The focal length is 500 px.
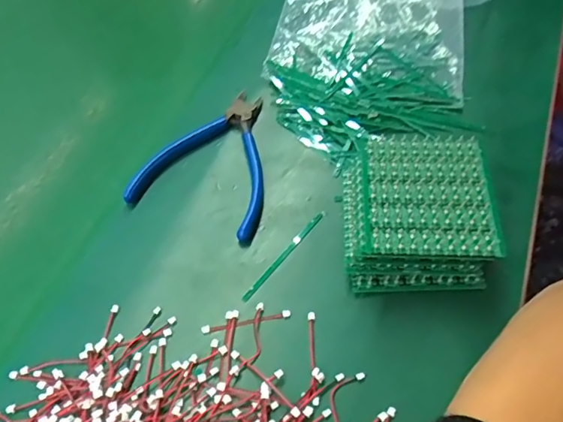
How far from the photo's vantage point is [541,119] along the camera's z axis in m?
0.437

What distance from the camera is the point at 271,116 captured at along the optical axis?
1.452 feet

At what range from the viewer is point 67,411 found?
0.962 ft

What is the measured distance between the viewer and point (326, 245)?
1.190ft

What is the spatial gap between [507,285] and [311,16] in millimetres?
307

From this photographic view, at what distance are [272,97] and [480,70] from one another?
0.194 meters

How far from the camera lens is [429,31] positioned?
481 mm

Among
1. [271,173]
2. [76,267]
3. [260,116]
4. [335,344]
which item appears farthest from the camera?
[260,116]

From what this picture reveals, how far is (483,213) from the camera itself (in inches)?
12.41

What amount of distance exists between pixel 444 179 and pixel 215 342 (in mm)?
183

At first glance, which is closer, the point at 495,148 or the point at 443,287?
the point at 443,287

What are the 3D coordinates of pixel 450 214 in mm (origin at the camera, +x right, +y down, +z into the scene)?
(106, 2, 316)

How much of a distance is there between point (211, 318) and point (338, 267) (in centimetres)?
9.3

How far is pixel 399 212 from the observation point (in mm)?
318

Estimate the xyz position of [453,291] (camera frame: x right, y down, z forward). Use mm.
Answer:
(118, 56, 347)

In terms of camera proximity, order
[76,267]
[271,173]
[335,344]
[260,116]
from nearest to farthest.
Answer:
1. [335,344]
2. [76,267]
3. [271,173]
4. [260,116]

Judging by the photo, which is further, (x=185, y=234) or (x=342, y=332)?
(x=185, y=234)

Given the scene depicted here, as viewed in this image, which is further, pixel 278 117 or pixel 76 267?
pixel 278 117

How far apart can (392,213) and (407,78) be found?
7.19 inches

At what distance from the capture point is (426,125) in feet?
1.412

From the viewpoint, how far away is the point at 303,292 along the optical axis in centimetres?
34.3

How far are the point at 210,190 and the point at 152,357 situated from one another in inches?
5.26

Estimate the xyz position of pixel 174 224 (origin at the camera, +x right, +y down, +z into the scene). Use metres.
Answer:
(-0.079, 0.010, 0.371)
